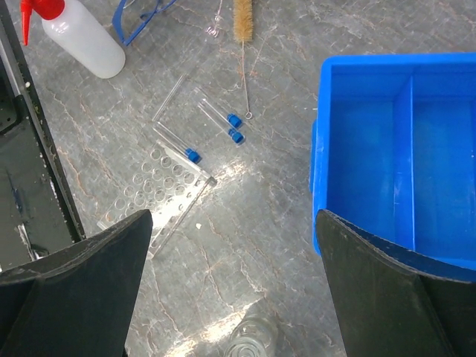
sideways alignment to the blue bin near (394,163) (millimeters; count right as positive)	185
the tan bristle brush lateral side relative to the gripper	right
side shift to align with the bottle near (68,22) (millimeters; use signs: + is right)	-198
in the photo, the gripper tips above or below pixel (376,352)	above
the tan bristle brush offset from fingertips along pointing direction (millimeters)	329
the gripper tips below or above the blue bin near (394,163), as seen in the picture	below
